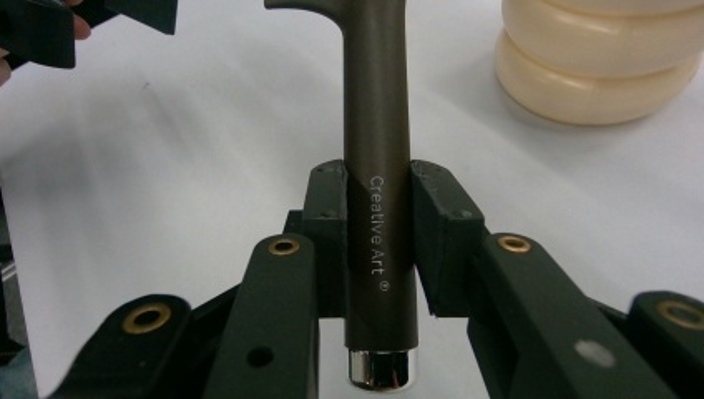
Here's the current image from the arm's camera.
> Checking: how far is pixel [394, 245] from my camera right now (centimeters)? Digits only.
8.4
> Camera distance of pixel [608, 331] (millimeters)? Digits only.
50
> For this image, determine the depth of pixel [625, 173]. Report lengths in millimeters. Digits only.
186
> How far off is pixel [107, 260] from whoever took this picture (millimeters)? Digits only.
217
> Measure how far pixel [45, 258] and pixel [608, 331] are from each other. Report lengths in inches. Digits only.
11.4
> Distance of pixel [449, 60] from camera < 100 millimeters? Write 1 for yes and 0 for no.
0
